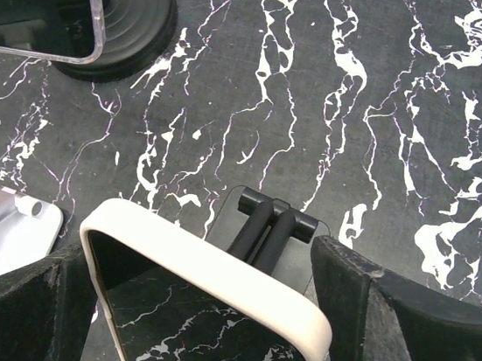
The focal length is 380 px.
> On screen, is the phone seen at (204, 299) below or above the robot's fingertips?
below
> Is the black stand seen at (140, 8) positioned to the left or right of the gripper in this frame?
left
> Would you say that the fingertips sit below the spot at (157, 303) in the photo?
no
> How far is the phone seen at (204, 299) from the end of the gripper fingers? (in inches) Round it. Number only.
2
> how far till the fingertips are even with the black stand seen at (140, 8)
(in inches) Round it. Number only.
8
